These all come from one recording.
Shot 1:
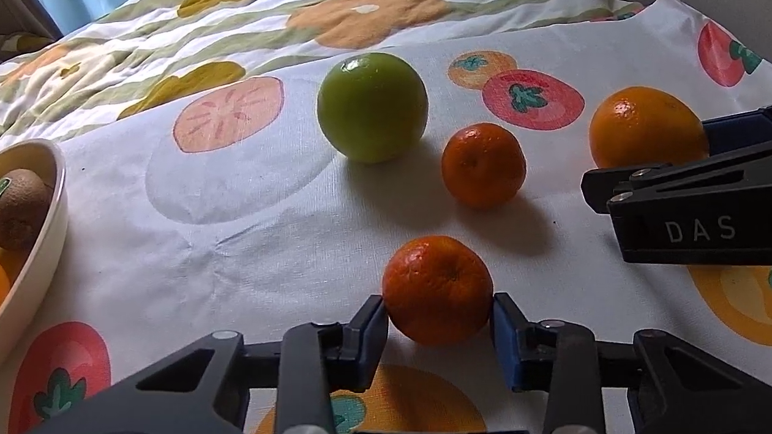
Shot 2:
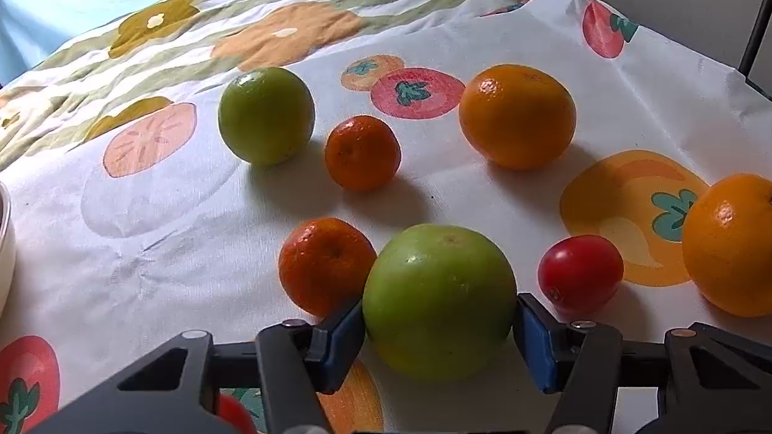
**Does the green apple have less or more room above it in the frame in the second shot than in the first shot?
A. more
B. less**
A

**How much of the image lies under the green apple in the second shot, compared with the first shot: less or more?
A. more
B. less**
B

